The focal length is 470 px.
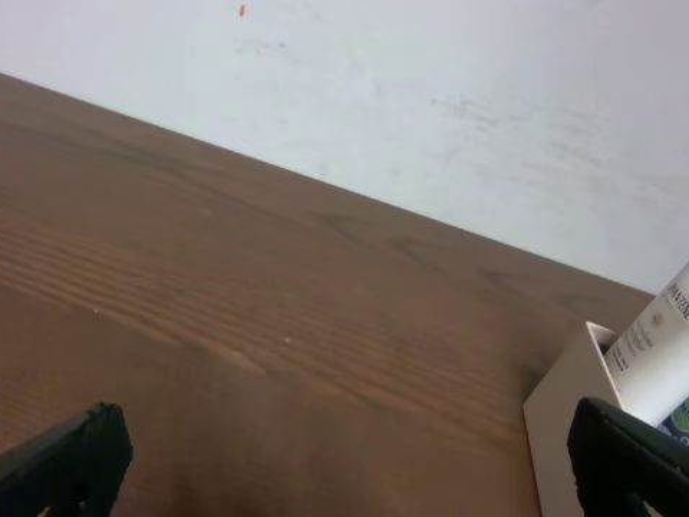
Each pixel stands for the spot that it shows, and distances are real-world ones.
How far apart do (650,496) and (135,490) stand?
0.767 feet

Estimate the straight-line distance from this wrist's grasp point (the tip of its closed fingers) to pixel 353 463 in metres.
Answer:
0.208

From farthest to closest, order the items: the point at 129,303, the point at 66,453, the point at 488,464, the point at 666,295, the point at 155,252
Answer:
the point at 155,252 > the point at 129,303 > the point at 488,464 > the point at 666,295 > the point at 66,453

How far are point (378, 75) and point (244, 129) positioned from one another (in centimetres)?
18.2

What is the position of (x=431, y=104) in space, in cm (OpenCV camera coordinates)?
(10.3, -18.3, 55.4)

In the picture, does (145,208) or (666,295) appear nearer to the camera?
(666,295)

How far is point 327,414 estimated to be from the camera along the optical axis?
0.307 meters

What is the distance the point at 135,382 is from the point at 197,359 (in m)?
0.042

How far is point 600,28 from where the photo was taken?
1.621ft

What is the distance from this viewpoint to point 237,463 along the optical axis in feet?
0.850

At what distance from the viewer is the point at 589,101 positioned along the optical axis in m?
0.530

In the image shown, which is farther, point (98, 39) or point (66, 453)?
point (98, 39)

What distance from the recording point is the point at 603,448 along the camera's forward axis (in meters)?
0.083

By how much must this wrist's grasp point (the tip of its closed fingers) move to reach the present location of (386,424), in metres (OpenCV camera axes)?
(0.031, 0.078, 0.220)

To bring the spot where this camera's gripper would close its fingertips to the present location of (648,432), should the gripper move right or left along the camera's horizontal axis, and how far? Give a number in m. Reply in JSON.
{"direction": "right", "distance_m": 0.051}

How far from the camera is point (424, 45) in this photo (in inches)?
20.61

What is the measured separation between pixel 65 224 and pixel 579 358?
0.409 meters

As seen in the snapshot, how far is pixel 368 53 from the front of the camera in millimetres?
535

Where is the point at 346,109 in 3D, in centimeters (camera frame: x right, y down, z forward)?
(0.2, -18.1, 56.9)

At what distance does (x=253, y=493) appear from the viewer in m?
0.247

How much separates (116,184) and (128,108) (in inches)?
7.72

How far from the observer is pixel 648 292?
0.640m

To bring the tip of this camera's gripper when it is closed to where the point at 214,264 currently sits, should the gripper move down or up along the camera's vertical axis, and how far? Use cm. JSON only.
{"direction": "up", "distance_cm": 2.8}

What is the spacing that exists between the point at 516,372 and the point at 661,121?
355 mm

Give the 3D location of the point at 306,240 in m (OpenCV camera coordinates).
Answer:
(-0.040, -0.019, 0.481)

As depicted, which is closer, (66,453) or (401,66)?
(66,453)

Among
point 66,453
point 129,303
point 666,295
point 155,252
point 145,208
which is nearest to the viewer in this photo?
point 66,453
